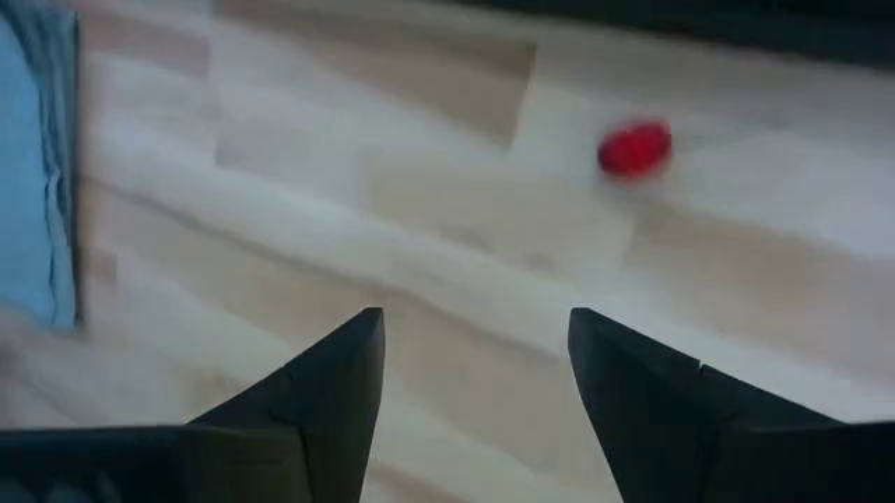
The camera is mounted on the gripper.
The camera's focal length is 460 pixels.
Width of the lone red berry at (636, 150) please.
The width across the lone red berry at (636, 150) works out to 2.5 cm.
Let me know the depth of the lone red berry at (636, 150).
From the viewpoint of this photo, the lone red berry at (636, 150) is 15.7 cm away.
